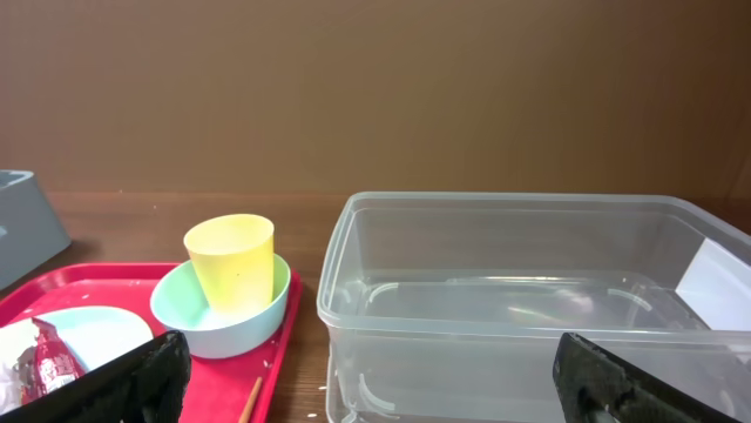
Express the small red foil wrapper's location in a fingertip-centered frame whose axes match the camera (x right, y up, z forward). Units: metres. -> (-0.239, -0.082, 0.188)
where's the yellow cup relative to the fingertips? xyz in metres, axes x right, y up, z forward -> (-0.129, 0.007, 0.247)
